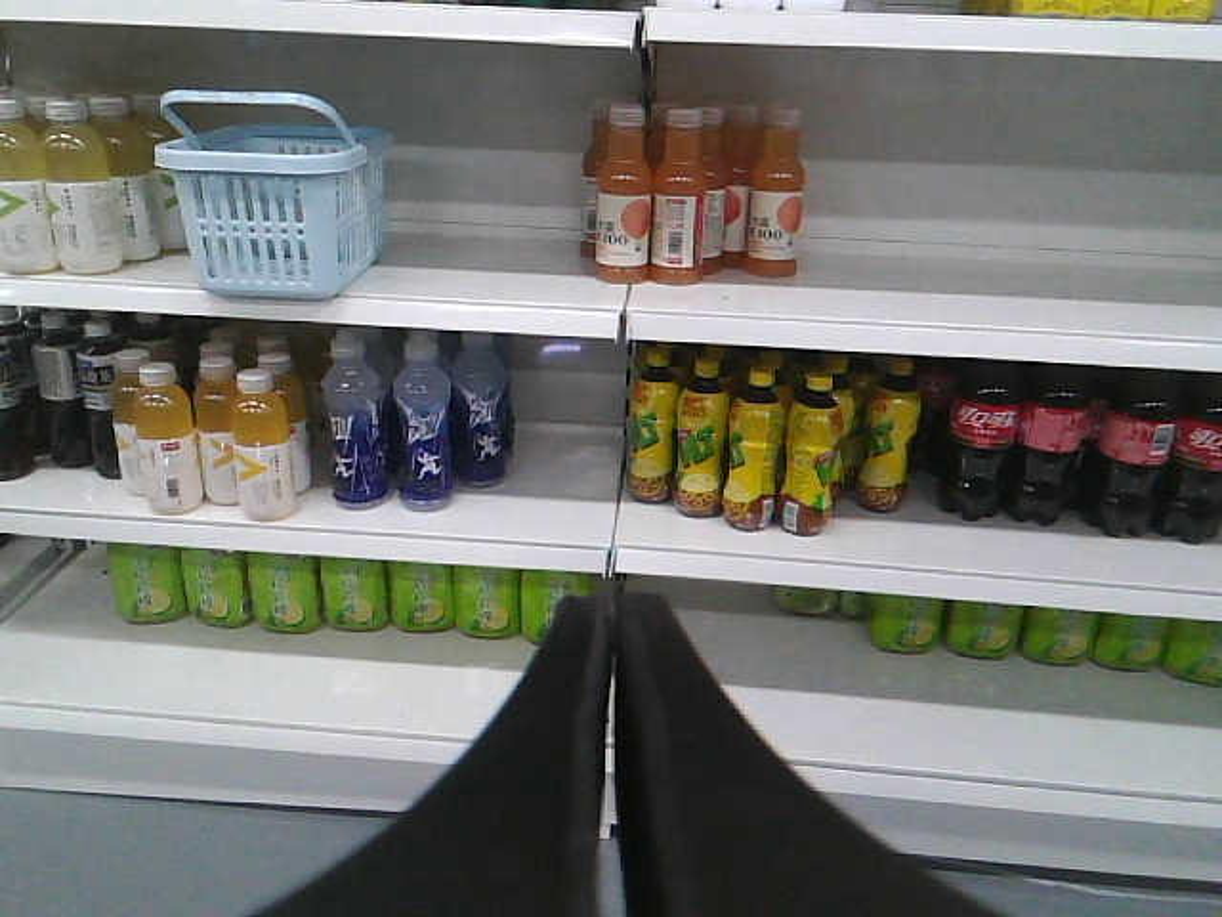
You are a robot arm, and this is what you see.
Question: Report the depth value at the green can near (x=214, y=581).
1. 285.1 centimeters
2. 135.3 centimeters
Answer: 2

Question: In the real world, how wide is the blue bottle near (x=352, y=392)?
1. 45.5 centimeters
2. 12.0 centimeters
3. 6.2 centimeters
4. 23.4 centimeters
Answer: 3

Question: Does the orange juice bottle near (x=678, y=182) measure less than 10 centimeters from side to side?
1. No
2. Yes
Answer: 2

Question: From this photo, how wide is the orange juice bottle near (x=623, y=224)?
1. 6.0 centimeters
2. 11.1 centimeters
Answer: 1

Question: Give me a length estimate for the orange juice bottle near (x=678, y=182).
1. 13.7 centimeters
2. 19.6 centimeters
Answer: 2

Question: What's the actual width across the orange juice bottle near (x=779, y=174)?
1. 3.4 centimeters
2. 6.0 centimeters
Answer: 2

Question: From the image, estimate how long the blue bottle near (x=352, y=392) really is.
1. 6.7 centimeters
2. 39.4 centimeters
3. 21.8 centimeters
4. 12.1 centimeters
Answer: 3

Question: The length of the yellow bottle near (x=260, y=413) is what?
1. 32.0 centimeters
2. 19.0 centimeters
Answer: 2

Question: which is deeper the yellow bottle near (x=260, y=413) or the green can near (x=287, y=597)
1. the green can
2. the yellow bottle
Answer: 1

